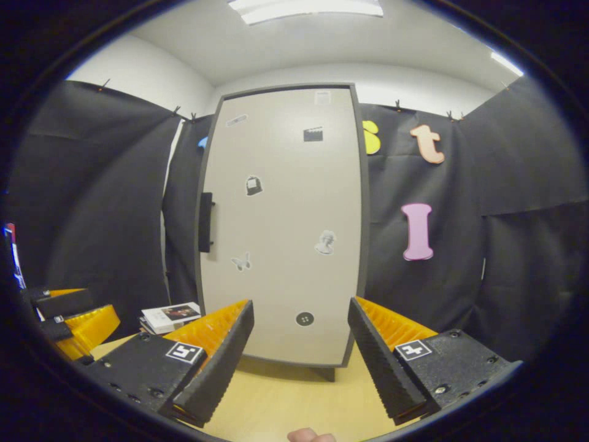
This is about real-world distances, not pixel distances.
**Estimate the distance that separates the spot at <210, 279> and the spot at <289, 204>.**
266 mm.

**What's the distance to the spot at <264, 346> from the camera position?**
381 mm.

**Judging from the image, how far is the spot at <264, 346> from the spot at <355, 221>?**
390 mm.

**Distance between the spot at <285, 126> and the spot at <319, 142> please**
93 mm.

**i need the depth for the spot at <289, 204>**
383 mm.

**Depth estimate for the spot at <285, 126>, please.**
401 mm.

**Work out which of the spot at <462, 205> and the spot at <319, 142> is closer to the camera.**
The spot at <319, 142>.

